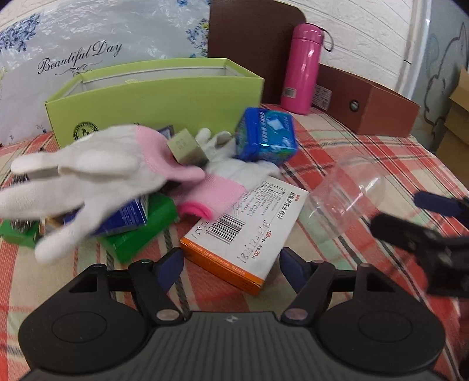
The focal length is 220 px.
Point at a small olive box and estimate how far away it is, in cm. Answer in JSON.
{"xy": [186, 146], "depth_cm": 18.3}
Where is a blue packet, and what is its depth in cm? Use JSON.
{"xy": [265, 135], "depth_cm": 21.9}
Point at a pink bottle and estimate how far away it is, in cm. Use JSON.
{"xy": [302, 70], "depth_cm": 35.9}
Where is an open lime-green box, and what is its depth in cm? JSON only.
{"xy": [155, 100], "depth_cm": 22.7}
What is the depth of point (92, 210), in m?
0.106
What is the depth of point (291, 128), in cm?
23.1
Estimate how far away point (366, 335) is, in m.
0.044
